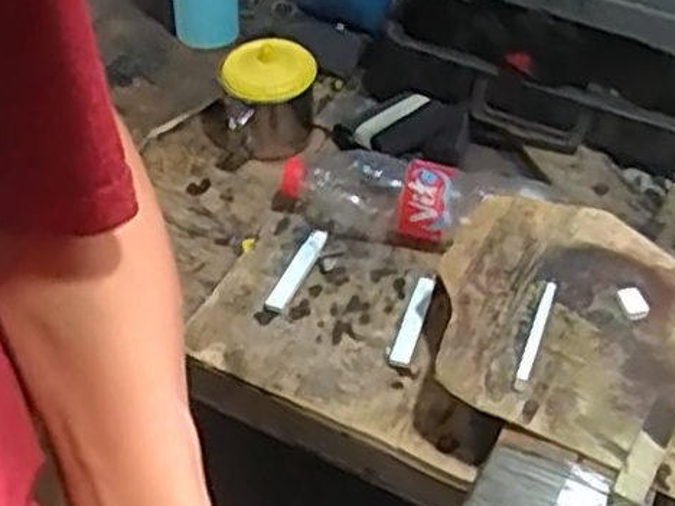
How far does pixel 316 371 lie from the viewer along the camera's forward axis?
68.1cm

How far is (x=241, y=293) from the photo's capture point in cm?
72.2

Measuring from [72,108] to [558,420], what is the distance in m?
0.371

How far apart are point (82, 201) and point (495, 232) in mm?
387

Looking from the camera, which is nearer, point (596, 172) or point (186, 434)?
point (186, 434)

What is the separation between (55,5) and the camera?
0.313 meters

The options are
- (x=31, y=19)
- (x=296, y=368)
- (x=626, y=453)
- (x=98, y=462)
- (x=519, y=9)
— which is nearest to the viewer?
(x=31, y=19)

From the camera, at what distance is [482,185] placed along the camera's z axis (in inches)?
28.79

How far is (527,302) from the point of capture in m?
0.645

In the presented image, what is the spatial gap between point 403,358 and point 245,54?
289mm

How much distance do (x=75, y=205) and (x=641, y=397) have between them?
0.392m

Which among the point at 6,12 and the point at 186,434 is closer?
the point at 6,12

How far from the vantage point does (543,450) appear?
1.896ft

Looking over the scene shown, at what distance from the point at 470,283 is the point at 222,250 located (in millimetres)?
213

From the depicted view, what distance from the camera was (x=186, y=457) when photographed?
15.20 inches

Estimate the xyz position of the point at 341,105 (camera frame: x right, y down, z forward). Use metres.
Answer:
(0.003, -0.135, 0.868)

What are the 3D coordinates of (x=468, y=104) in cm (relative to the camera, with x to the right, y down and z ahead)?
(11.5, -13.0, 82.7)

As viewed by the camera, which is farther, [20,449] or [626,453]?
[626,453]

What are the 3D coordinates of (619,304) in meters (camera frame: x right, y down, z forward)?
(0.190, 0.035, 0.638)

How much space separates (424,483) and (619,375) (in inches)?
6.34

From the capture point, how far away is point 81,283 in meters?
0.389

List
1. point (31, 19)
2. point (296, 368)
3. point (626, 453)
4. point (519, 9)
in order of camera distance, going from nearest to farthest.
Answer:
point (31, 19) → point (626, 453) → point (296, 368) → point (519, 9)

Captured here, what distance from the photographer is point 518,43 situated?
77.1 centimetres
